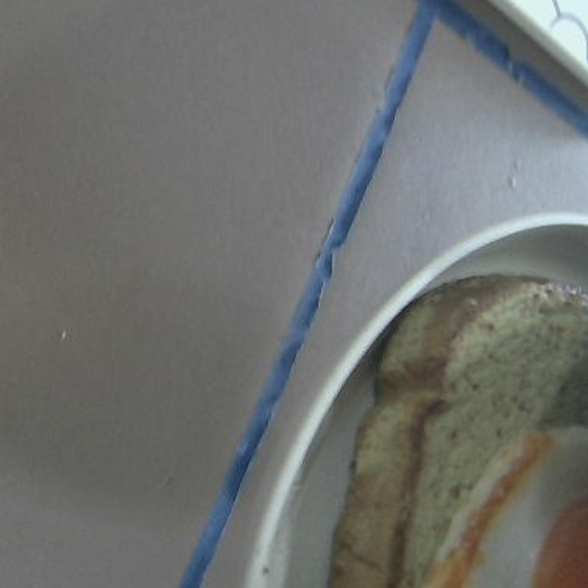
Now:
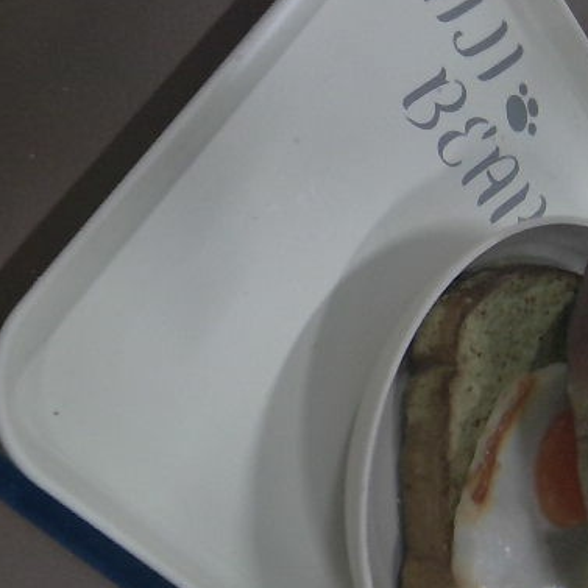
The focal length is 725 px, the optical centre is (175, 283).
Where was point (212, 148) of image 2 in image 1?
out of view
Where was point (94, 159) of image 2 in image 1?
out of view
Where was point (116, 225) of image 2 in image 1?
out of view
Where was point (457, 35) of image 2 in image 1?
out of view
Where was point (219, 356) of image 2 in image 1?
out of view
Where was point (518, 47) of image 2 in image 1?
out of view
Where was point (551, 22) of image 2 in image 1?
out of view
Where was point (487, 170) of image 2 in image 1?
out of view
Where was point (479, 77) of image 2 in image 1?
out of view
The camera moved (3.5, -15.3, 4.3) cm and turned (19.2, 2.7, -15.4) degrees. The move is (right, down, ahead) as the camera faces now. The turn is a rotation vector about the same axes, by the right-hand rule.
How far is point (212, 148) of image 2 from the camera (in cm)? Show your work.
In image 1: out of view, so can't triangulate
Depth by eye ~ 22.7 cm
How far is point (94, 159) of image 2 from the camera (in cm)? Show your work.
In image 1: out of view, so can't triangulate
Depth by eye ~ 21.1 cm
